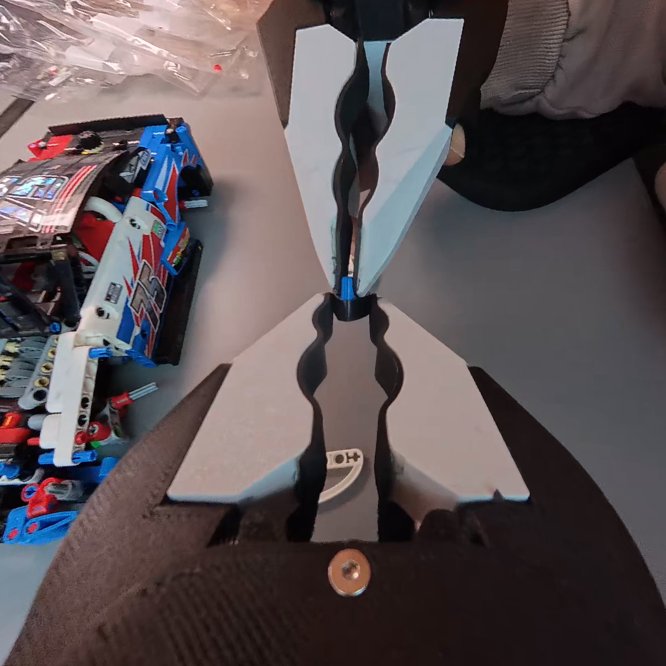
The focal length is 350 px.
I'm trying to tell which is farther from the camera, the surface at (x=235, y=97) or the surface at (x=464, y=319).
The surface at (x=235, y=97).
Find the distance between the surface at (x=235, y=97) and the surface at (x=464, y=319).
33.3 cm.
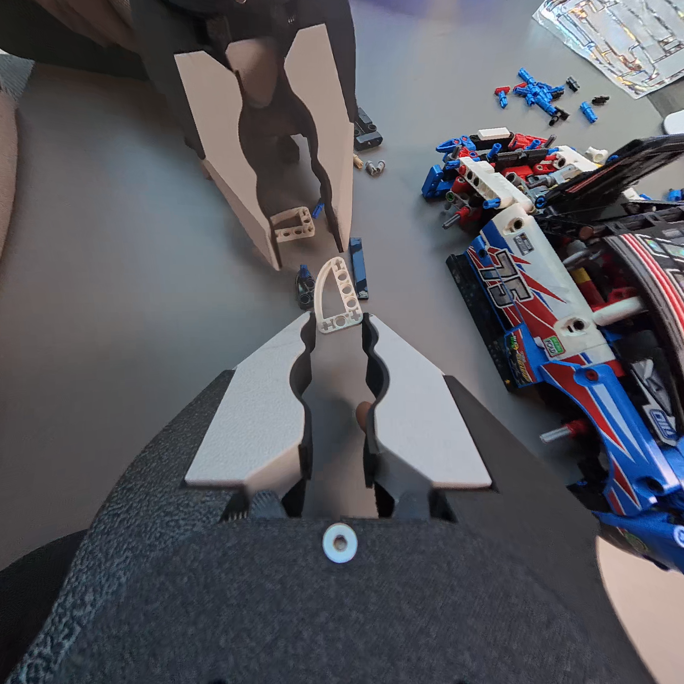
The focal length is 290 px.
I'm trying to tell which is farther from the camera, the surface at (x=532, y=289) or the surface at (x=599, y=381).
The surface at (x=532, y=289).
Find the distance between the surface at (x=359, y=674) and the surface at (x=5, y=110).
34.4 cm.
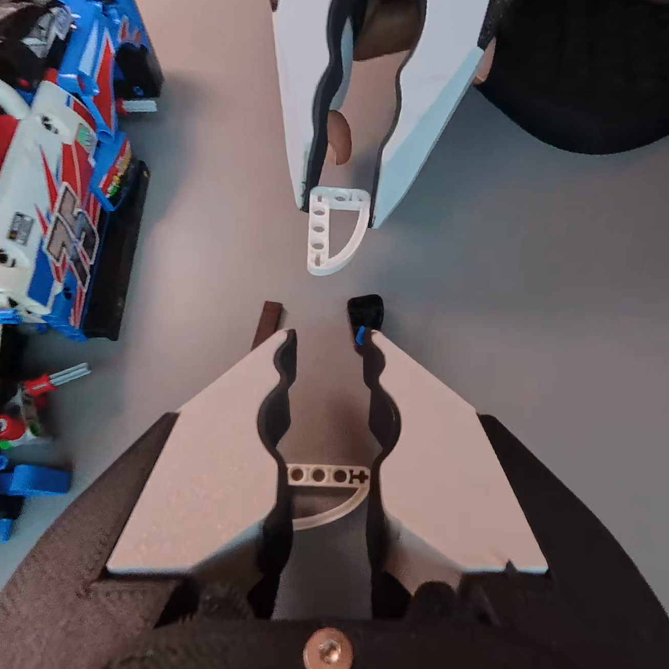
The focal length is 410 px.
I'm trying to tell which is farther from the camera, the surface at (x=142, y=468) or the surface at (x=151, y=55).
The surface at (x=151, y=55).
Find the distance between the surface at (x=368, y=136) and the surface at (x=151, y=55).
12.4 cm.
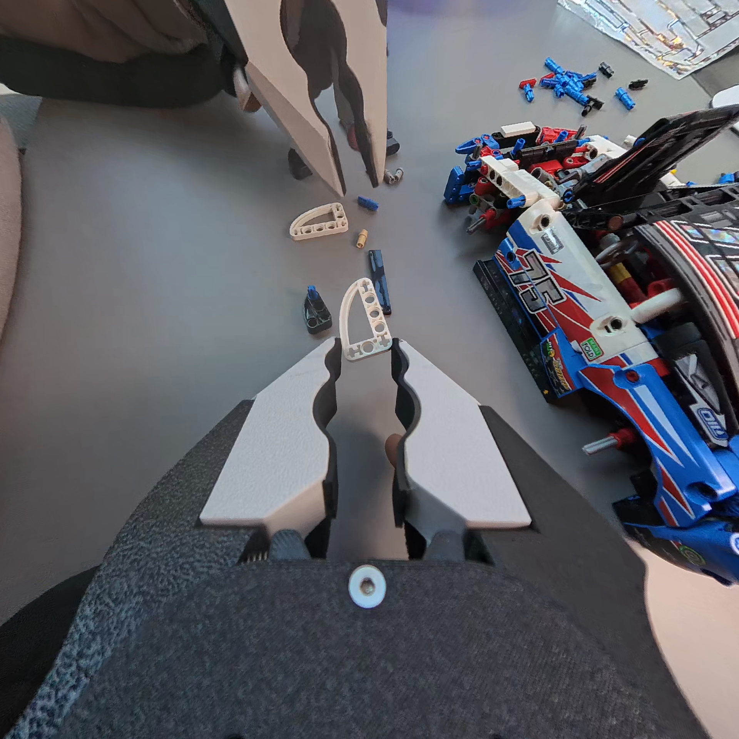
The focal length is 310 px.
I'm trying to tell which is farther from the camera, the surface at (x=179, y=116) or the surface at (x=385, y=229).
The surface at (x=179, y=116).
Find the distance between the surface at (x=179, y=116) and the surface at (x=385, y=229).
19.7 cm.
